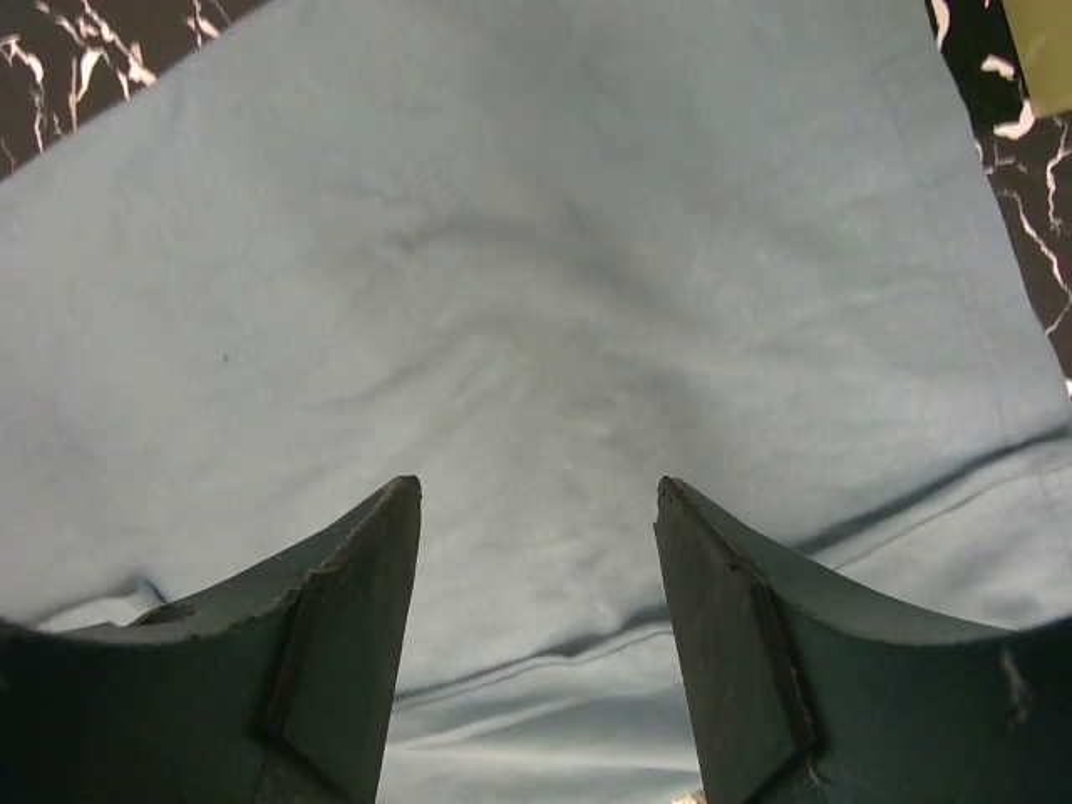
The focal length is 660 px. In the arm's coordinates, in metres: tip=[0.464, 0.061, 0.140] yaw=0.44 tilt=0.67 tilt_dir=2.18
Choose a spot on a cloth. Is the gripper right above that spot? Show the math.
Cloth: at (541, 258)
Going straight down, the gripper lands at: (578, 393)
Offset right in the picture ≈ -0.014 m
Offset up in the picture ≈ 0.054 m
Picture right, in the arm's axes = (cos(yaw), sin(yaw)) = (cos(0.44), sin(0.44)) = (0.905, 0.426)
Picture up, in the arm's axes = (-sin(yaw), cos(yaw)) = (-0.426, 0.905)
Move = offset right * picture right + offset up * picture up = -0.014 * (0.905, 0.426) + 0.054 * (-0.426, 0.905) = (-0.036, 0.043) m
Goal = tip + move = (0.464, 0.061) + (-0.036, 0.043) = (0.428, 0.104) m
Length of the move = sqrt((-0.036)^2 + 0.043^2) = 0.056 m
Lined up (within 0.02 m)? 0.056 >= 0.02, so no
